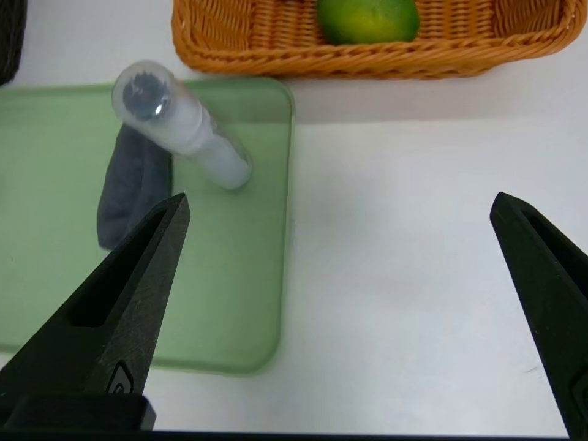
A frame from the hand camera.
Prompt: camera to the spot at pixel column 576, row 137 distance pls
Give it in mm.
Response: ~327mm

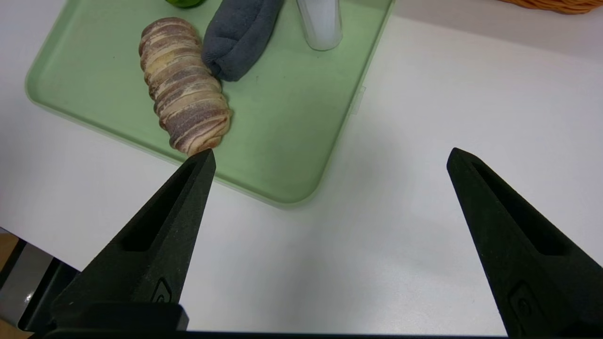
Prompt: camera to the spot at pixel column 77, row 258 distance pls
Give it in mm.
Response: ~318mm

